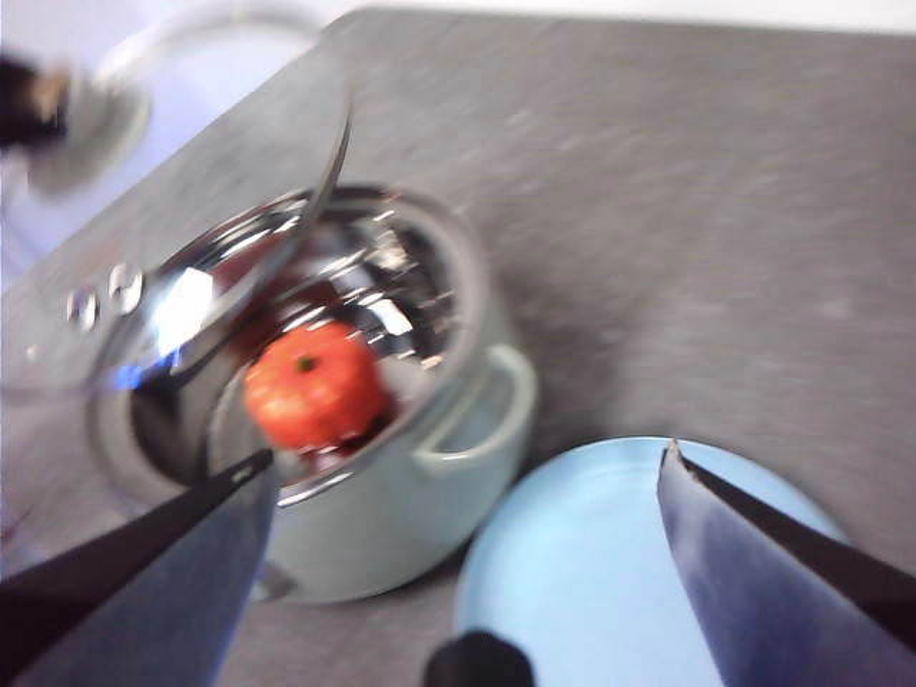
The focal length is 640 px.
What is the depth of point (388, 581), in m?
0.080
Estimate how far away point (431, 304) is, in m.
0.437
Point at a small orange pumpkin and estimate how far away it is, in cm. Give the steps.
Position in the image: (317, 384)
Endpoints: (254, 422), (375, 356)
Span in the image = √((375 − 254)² + (422 − 356)²) = 138 px
Physical span ≈ 7.9 cm
Distance from the camera = focal length × physical span ÷ span in the image = 640 × 7.9 ÷ 138 = 36.6 cm
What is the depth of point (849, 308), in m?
0.420
